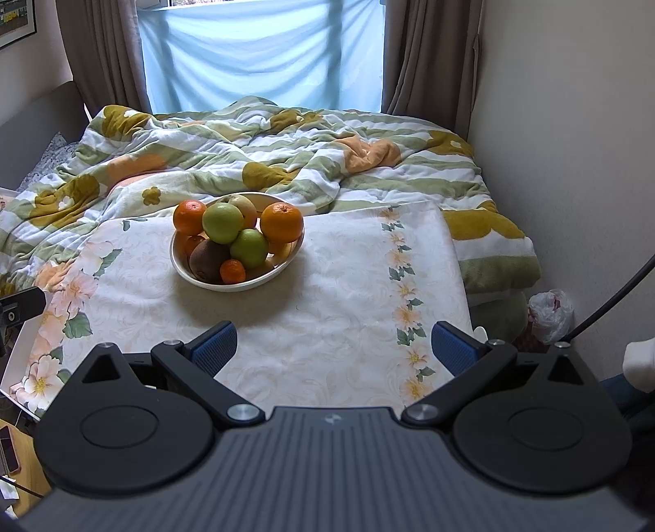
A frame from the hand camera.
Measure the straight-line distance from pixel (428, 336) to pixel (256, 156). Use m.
0.864 m
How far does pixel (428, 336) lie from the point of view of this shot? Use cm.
34.8 cm
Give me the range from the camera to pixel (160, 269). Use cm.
41.2 cm
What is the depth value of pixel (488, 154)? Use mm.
1114 mm
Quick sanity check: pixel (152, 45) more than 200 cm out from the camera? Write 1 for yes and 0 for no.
0
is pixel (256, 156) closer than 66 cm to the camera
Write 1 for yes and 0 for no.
0
